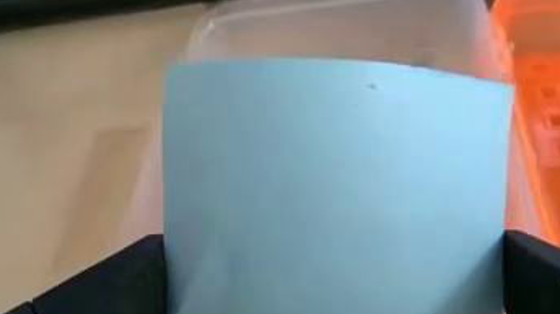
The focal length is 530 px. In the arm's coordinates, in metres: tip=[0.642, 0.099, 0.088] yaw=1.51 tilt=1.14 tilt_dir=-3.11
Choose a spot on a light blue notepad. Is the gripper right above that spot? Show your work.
Light blue notepad: pixel (332, 252)
Going straight down, the gripper lands at: (339, 253)
Error right in the picture ≈ 0.001 m
Error up in the picture ≈ -0.014 m
Picture right, in the arm's axes = (cos(yaw), sin(yaw)) = (cos(1.51), sin(1.51)) = (0.061, 0.998)
Picture up, in the arm's axes = (-sin(yaw), cos(yaw)) = (-0.998, 0.061)
Move = error right × picture right + error up × picture up = 0.001 × (0.061, 0.998) + (-0.014) × (-0.998, 0.061) = (0.014, 0.000) m
Target = tip + move = (0.642, 0.099) + (0.014, 0.000) = (0.656, 0.099) m
Length of the move = √(0.014² + 0.000²) = 0.014 m
Lined up (within 0.02 m)? 0.014 < 0.02, so yes
